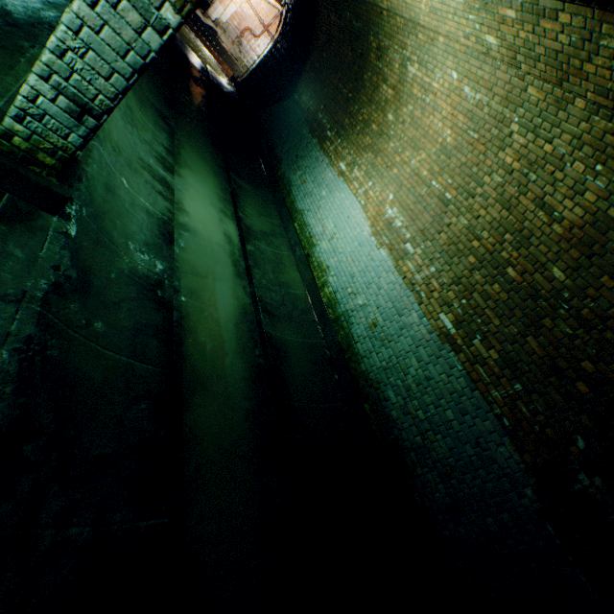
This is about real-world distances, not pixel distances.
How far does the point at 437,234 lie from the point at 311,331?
2.85m

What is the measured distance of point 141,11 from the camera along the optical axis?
185 centimetres

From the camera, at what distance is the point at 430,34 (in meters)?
5.06

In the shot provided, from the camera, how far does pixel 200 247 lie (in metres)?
5.06

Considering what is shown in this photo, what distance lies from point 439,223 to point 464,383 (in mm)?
2761

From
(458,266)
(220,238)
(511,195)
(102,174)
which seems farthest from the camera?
(220,238)

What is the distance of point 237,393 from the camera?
387 centimetres

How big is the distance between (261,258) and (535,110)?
4865 millimetres

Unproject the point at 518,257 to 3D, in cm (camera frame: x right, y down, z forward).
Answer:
(292, -68, 424)

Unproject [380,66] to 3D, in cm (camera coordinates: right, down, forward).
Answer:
(167, -548, 700)

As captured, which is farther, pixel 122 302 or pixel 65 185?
pixel 122 302

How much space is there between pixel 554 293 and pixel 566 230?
759mm

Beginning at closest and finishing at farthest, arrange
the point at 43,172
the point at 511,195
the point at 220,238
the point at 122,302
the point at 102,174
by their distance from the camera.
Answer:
the point at 43,172 → the point at 122,302 → the point at 102,174 → the point at 511,195 → the point at 220,238

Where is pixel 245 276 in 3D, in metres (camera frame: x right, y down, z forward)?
(-1.17, -0.57, 5.79)

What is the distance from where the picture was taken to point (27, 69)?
10.8ft

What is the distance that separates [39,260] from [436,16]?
5.86m

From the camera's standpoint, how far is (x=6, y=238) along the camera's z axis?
7.00 ft

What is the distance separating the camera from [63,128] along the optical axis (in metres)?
2.20

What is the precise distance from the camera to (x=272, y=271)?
257 inches

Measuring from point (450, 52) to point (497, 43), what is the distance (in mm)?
1432

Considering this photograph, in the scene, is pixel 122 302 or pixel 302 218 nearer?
pixel 122 302

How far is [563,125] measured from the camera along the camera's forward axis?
11.4 feet
